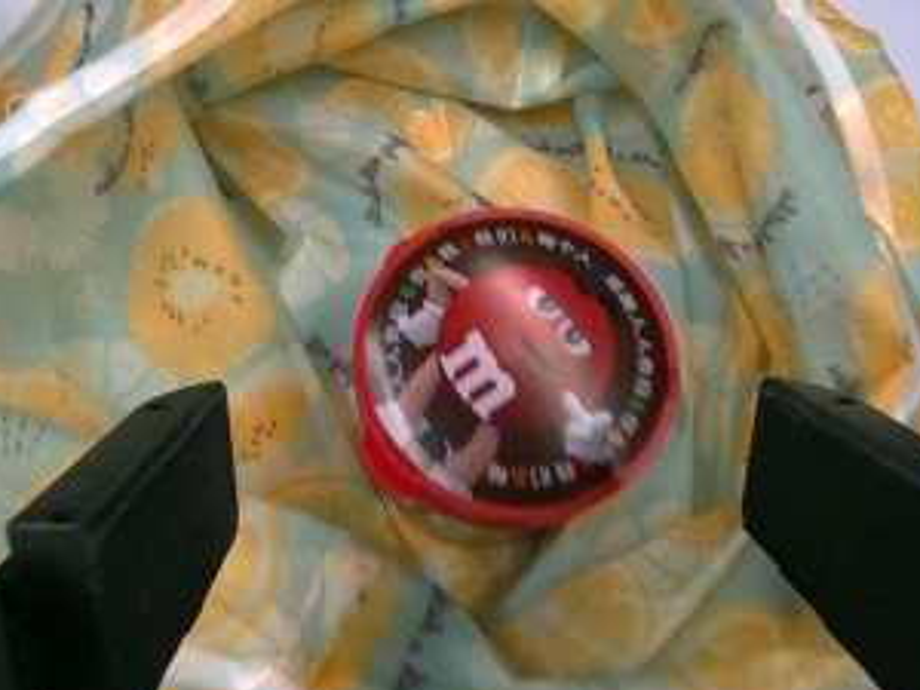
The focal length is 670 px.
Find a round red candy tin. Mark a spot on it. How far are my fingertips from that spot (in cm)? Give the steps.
Where the fingertips would meet: at (487, 406), depth ≈ 11.2 cm
Round red candy tin: at (519, 360), depth ≈ 12.7 cm
Forward = object depth − fingertip depth = 12.7 − 11.2 = 1.5 cm
Right of the fingertips ≈ 0.7 cm
Down from the fingertips ≈ -0.8 cm
Total distance = √(forward² + right² + down²) = √(1.5² + 0.7² + (-0.8)²) = 1.8 cm
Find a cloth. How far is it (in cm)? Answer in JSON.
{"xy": [197, 151], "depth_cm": 16.9}
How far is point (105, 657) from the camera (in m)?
0.063
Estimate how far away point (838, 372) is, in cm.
16.6
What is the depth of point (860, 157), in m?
0.194
